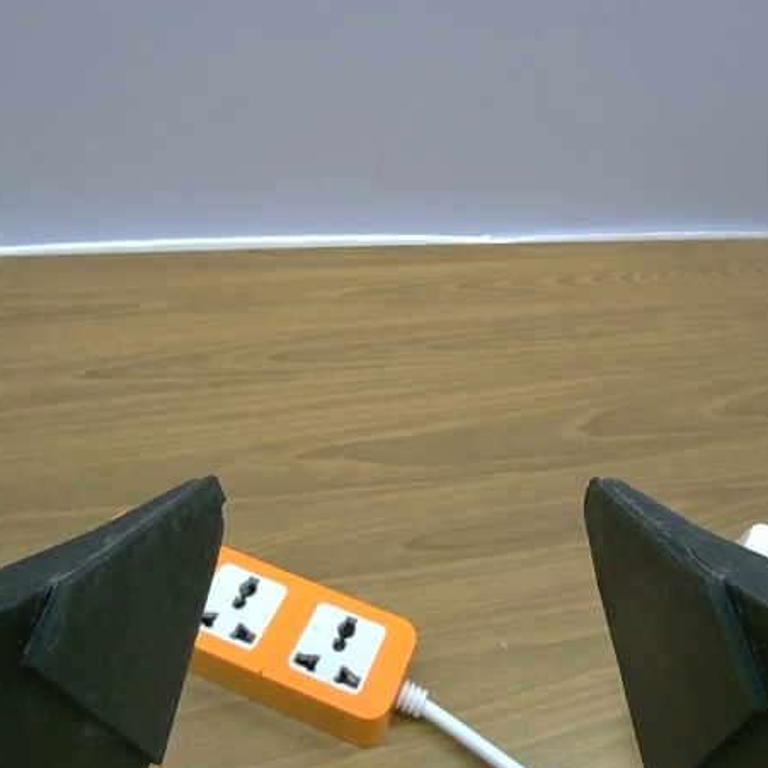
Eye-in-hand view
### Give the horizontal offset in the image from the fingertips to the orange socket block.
Something like 0.063 m left.

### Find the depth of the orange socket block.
About 0.294 m.

